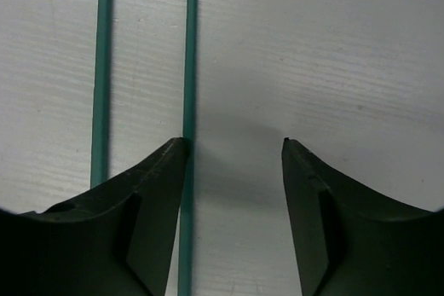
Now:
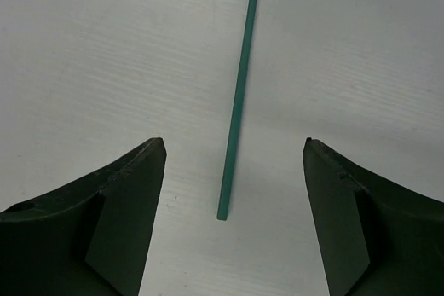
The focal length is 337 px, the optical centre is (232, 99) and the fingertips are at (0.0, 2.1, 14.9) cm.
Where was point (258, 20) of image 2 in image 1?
[117, 24]
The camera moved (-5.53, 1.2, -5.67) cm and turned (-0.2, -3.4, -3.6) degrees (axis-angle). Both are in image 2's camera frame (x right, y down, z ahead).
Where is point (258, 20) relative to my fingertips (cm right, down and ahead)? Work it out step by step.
Match in image 1: (117, 24)
Lens distortion: small
With the camera's turn undone = (117, 24) rotated by (0.2, 3.4, 3.6) degrees = (144, 18)
Shift in x = 144 - 258 = -114 px
Pixels from centre = 144 - 232 = -88 px
Depth = (focal length * move right - pixels from centre * move ahead) / shift = (337 * (-5.53) - (-88) * (-5.67)) / (-114) = (-1863.61 - 498.96) / (-114) = -2362.57 / (-114) = 20.7 cm
Right of the camera = (x - centre x) * depth / focal length = (258 - 232) * 20.7 / 337 = 1.6 cm
Down from the camera = (y - centre y) * depth / focal length = (20 - 99) * 20.7 / 337 = -4.9 cm
Offset = (right, down, depth) - fingertips = (1.6, -4.9, 20.7) - (0.0, 2.1, 14.9) = (1.6, -7.0, 5.8) cm
Would closing now pinch that exact spot? no
